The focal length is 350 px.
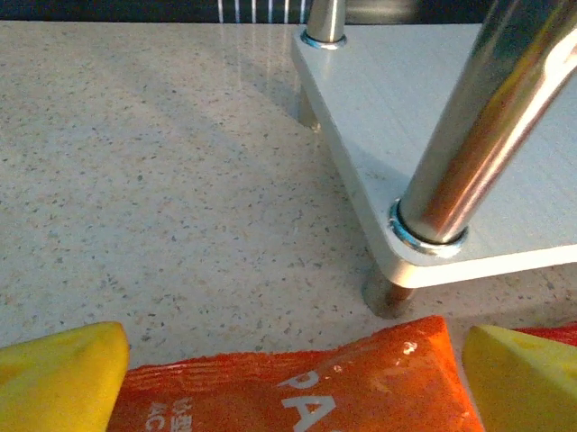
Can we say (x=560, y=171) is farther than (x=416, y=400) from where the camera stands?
Yes

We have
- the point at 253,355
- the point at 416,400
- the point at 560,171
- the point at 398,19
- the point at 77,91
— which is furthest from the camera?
the point at 398,19

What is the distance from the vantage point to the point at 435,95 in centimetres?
19.6

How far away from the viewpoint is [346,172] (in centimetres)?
16.4

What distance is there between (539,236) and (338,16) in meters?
0.171

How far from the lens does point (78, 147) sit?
24.6cm

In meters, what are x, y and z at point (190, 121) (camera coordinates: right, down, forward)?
(-0.076, -0.074, 0.273)

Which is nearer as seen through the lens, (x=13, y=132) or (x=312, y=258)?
(x=312, y=258)

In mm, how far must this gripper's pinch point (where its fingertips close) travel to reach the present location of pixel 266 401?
34

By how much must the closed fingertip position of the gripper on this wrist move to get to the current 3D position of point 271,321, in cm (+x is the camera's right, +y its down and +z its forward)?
(-1.0, 1.8, 8.1)

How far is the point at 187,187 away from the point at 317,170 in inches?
3.51

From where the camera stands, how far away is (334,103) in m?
0.186

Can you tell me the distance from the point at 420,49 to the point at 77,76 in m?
0.281

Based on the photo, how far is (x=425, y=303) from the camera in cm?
18.5

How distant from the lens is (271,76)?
0.324 m

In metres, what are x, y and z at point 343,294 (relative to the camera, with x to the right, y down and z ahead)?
(0.029, 0.042, 0.186)

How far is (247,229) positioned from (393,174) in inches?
3.69

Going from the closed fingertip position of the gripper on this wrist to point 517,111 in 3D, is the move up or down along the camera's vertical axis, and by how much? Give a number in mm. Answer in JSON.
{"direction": "up", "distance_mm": 61}

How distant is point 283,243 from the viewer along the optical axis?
20.5 cm

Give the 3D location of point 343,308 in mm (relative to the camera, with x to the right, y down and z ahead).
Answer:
(28, 48, 181)

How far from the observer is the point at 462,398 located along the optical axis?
0.123 meters

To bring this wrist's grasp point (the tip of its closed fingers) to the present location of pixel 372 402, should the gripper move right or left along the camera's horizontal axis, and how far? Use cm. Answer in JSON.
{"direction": "right", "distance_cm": 2.6}

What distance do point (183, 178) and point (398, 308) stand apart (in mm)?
154

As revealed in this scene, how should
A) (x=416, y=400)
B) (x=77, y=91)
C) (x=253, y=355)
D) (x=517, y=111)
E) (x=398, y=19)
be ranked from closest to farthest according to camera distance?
(x=517, y=111) < (x=416, y=400) < (x=253, y=355) < (x=77, y=91) < (x=398, y=19)

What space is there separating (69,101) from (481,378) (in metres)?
0.325

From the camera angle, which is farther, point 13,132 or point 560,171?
point 13,132

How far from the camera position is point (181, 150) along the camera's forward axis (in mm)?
250
